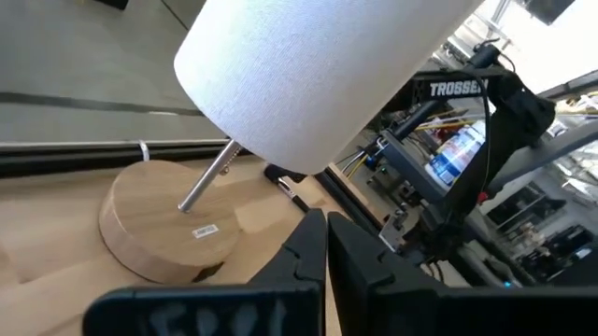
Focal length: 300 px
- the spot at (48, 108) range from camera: 140.3 cm.
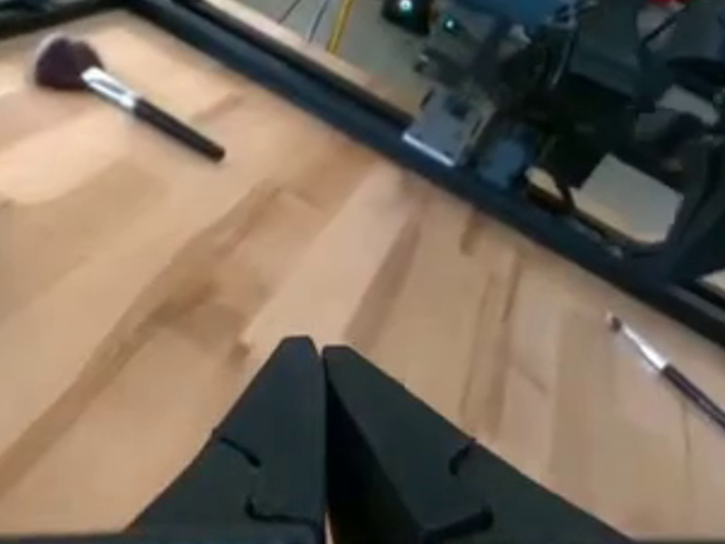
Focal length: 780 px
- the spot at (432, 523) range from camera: 6.4 cm.
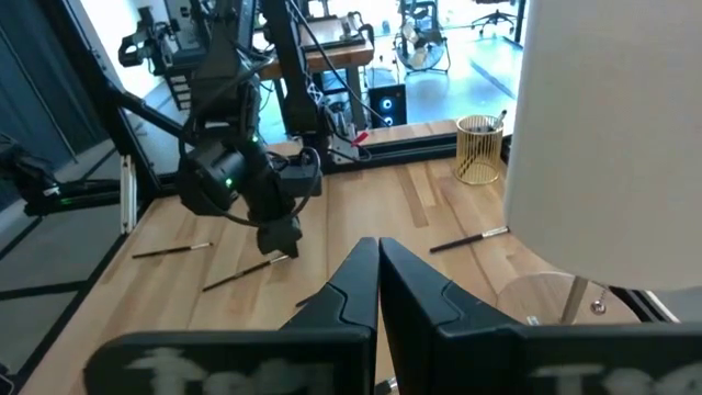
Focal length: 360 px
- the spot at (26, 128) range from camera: 261.5 cm.
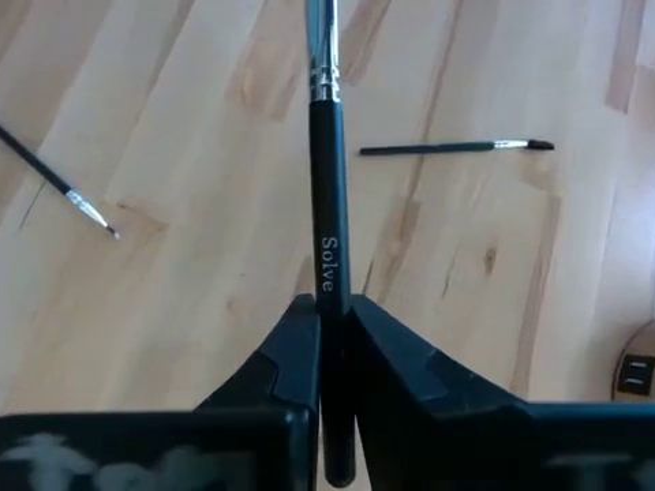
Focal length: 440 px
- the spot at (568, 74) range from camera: 37.4 cm.
